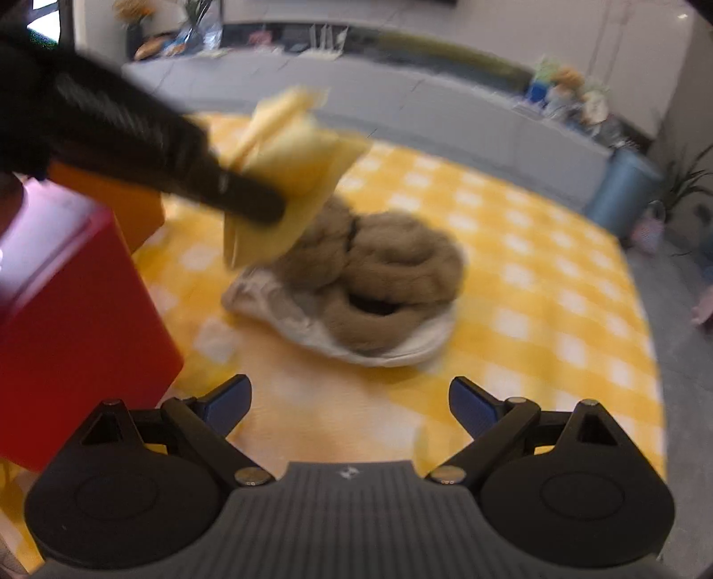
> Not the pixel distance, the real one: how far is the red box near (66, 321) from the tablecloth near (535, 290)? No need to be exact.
0.32 m
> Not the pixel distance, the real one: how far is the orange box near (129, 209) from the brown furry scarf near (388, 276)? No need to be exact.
0.22 m
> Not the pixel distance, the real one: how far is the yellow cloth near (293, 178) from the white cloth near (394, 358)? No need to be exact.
0.11 m
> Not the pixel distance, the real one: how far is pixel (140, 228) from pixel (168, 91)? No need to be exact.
2.10 m
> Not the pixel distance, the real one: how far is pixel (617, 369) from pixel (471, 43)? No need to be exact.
1.62 m
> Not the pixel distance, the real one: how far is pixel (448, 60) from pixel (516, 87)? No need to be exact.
0.36 m
